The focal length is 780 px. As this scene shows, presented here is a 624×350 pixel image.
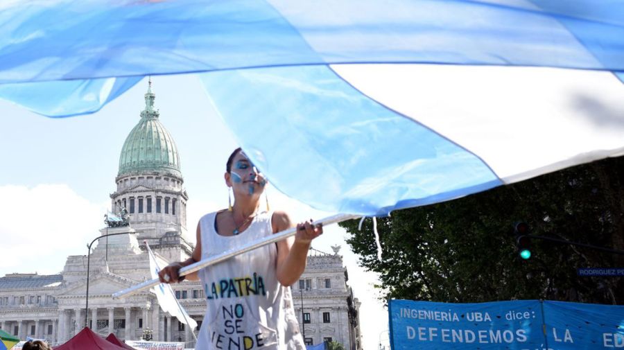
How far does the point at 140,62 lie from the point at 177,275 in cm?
174

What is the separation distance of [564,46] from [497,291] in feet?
91.2

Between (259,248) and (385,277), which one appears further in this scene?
(385,277)

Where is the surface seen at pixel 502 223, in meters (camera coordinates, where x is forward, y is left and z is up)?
(25.02, -6.11, -1.56)

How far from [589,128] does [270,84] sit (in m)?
1.73

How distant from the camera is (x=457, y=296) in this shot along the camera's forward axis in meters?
33.2

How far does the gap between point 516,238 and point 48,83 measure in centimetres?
1533

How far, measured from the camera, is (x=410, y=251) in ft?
117

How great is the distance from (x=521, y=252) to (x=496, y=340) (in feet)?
16.5

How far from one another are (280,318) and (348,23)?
5.92 ft

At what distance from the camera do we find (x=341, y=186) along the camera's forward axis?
4.26 m

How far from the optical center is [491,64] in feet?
11.8

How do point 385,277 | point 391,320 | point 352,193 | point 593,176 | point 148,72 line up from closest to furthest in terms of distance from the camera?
point 148,72
point 352,193
point 391,320
point 593,176
point 385,277

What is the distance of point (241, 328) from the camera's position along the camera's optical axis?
14.6 ft

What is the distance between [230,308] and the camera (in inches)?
178

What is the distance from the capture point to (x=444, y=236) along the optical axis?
1206 inches

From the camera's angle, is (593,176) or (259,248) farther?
(593,176)

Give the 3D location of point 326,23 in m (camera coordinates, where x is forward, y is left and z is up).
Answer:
(3.69, -0.07, 0.72)

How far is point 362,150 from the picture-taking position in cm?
432

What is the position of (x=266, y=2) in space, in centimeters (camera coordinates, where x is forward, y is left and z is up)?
(377, 22, 83)

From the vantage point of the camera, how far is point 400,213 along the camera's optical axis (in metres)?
33.6

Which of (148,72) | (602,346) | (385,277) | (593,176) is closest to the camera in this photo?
(148,72)
